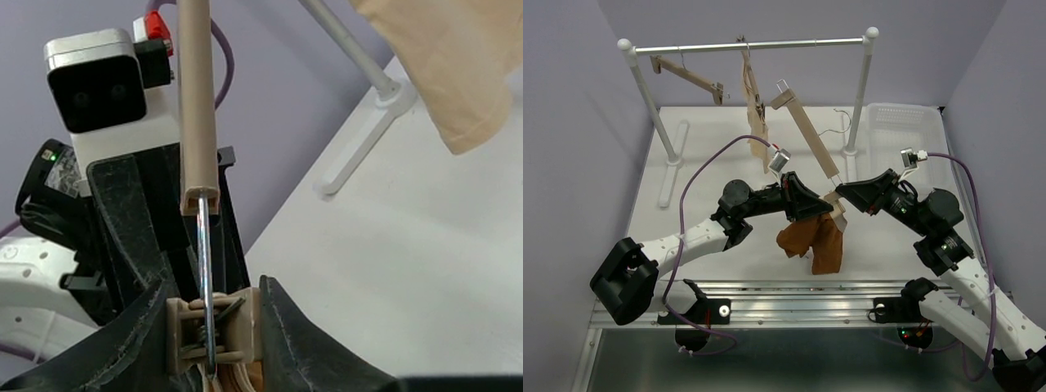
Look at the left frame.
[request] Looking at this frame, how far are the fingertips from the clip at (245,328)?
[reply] Something like 21 millimetres.
